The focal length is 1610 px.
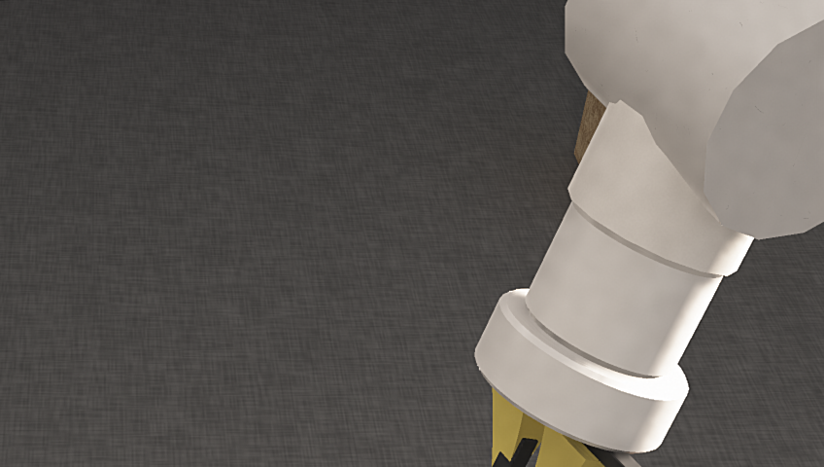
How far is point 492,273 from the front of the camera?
2.97 meters

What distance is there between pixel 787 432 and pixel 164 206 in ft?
3.93

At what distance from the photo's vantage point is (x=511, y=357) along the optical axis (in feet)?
1.95

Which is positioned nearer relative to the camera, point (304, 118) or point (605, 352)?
point (605, 352)

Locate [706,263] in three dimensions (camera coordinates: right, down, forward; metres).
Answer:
(0.105, 0.011, 0.575)

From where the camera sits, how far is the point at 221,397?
258.6 cm

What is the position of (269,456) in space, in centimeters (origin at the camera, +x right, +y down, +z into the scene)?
(-22.0, 34.5, 248.7)

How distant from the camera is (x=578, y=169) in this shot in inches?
23.69

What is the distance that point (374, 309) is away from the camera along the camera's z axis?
2.83 meters

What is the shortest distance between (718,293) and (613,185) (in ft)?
8.19

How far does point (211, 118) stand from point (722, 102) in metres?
2.82

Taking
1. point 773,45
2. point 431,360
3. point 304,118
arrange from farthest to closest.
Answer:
point 304,118
point 431,360
point 773,45

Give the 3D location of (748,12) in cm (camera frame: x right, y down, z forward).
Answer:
(11.1, -7.3, 53.2)

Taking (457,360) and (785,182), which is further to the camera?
(457,360)

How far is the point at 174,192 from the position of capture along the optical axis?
10.005 ft

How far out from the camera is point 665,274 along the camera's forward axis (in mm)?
576

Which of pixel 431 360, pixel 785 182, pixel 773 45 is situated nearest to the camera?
pixel 773 45

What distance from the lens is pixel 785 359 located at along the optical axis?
2.88 metres

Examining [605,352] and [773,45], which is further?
[605,352]

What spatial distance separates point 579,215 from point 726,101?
0.09m

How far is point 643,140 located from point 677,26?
0.142 feet

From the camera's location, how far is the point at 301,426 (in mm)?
2555

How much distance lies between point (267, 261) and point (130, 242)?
24.8 centimetres
